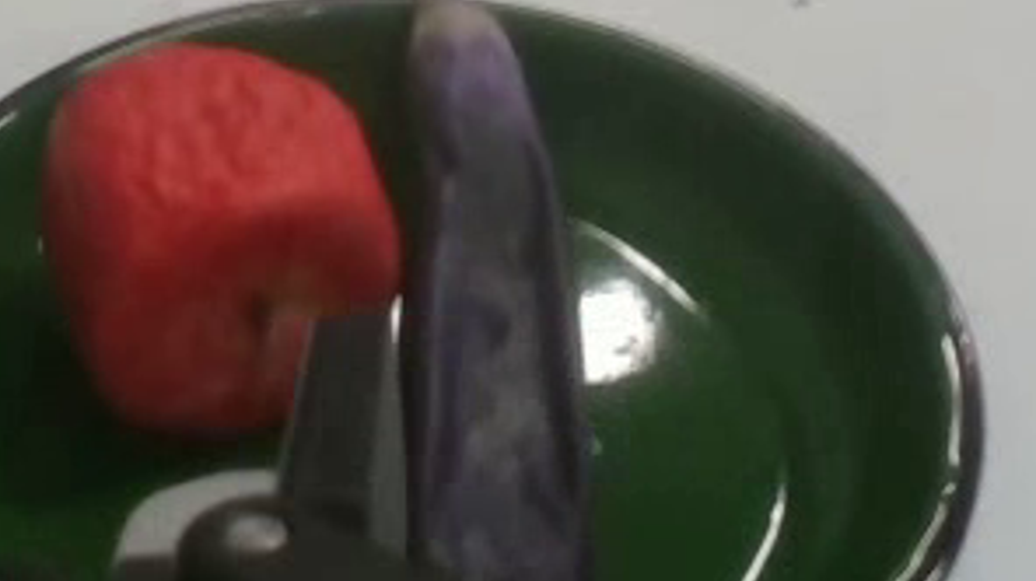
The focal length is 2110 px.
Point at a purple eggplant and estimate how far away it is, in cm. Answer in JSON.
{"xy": [488, 320], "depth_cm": 41.1}
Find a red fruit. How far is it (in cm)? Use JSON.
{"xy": [218, 215], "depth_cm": 39.5}
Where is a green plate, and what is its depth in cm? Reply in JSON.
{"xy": [785, 414], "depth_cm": 43.9}
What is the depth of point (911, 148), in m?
0.531
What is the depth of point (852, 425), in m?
0.428
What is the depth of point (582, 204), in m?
0.489
